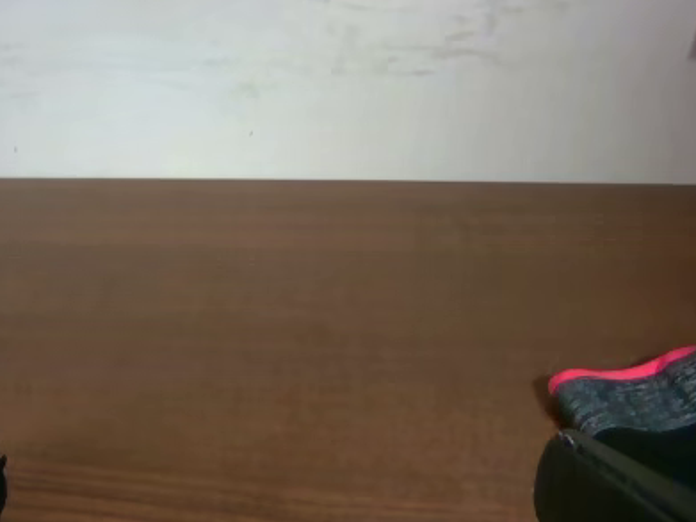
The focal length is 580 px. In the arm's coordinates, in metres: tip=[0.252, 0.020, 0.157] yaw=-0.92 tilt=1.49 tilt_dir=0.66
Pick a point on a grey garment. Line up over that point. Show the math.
Grey garment: pixel (663, 401)
Going straight down, the gripper lands: below the image
Gap right in the image ≈ 0.210 m
Gap up in the image ≈ 0.169 m
Image right, in the arm's axes = (cos(yaw), sin(yaw)) = (cos(-0.92), sin(-0.92)) = (0.606, -0.796)
Image up, in the arm's axes = (-sin(yaw), cos(yaw)) = (0.796, 0.606)
Move = gap right × image right + gap up × image up = 0.210 × (0.606, -0.796) + 0.169 × (0.796, 0.606) = (0.262, -0.065) m
Goal = tip + move = (0.252, 0.020) + (0.262, -0.065) = (0.514, -0.045) m
Distance to move = √(0.262² + (-0.065)²) = 0.270 m
Already lined up (within 0.02 m)? 0.270 ≥ 0.02, so no
